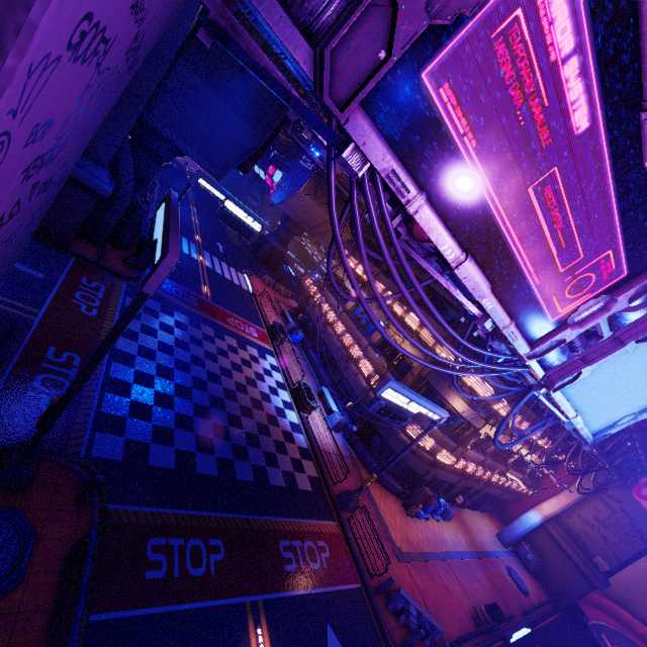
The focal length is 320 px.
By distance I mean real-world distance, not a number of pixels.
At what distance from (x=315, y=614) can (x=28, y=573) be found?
349 inches

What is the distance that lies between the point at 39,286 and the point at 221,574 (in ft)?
44.2

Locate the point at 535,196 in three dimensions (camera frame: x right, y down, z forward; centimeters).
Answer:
(294, -176, 448)

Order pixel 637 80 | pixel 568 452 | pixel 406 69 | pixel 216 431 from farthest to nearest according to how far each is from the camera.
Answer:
pixel 568 452
pixel 216 431
pixel 637 80
pixel 406 69

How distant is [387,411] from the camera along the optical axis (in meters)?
13.2

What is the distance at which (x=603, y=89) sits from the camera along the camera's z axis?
3699 millimetres

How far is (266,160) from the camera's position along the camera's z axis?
5547 cm

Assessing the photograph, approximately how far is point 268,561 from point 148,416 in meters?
7.00

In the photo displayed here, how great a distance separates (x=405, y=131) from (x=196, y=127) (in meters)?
18.2

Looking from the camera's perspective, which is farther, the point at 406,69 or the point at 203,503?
the point at 203,503

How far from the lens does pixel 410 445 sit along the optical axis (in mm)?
15781

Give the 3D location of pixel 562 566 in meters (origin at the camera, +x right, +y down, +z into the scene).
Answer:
(20.68, 21.03, 27.98)

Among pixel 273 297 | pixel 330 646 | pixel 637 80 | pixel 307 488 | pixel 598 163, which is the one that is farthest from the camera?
pixel 273 297

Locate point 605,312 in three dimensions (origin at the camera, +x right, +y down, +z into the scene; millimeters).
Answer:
(5783, -218, 6645)

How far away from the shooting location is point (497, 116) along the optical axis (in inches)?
143

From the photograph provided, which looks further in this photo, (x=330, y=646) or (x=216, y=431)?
(x=216, y=431)

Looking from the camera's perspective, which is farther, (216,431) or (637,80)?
(216,431)

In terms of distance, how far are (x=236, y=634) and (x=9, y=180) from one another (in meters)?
11.9

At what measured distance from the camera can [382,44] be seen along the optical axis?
2898mm

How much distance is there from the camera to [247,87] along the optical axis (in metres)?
15.9

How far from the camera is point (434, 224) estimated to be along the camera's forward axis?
424cm

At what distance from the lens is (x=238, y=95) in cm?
1598

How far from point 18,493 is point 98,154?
48.9ft
